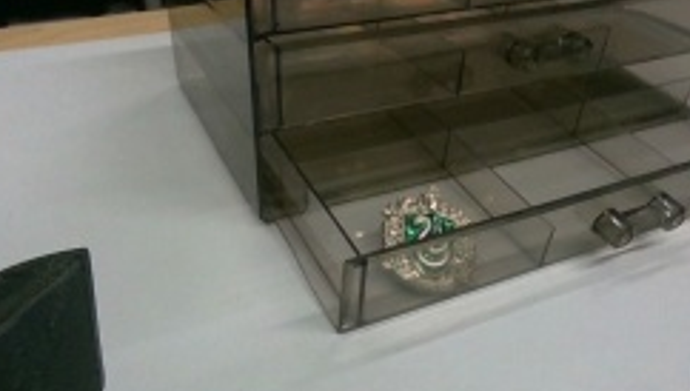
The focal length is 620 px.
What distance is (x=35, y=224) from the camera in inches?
9.22

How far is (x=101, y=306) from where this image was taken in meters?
0.201

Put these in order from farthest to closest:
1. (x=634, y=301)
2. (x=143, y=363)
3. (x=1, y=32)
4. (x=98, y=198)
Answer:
(x=1, y=32) > (x=98, y=198) > (x=634, y=301) > (x=143, y=363)

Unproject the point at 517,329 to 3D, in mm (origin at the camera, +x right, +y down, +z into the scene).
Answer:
(56, 44, 199)

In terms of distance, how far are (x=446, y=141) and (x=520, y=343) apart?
9.6cm

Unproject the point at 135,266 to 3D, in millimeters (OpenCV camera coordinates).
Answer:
(-74, 25, 217)

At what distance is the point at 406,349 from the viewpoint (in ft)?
0.625

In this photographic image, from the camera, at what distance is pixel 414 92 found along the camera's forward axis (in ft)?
0.769

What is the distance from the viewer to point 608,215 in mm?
218

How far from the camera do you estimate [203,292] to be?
0.208 m

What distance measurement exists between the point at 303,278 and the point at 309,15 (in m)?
0.086

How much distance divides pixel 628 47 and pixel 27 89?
0.953ft

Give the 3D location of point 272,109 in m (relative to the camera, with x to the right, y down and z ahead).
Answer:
(-0.024, -0.028, 0.211)

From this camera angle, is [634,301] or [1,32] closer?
[634,301]

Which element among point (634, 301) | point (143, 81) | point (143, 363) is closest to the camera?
point (143, 363)

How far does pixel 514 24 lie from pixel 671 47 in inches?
3.74

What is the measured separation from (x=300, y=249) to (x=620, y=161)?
0.511 feet

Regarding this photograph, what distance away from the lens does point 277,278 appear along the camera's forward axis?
21.4cm

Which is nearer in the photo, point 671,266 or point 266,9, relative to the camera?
point 266,9

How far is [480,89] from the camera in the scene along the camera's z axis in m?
0.247

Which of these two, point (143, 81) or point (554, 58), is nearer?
point (554, 58)

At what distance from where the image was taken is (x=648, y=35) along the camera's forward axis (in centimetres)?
27.3

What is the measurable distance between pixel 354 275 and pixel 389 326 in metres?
0.027
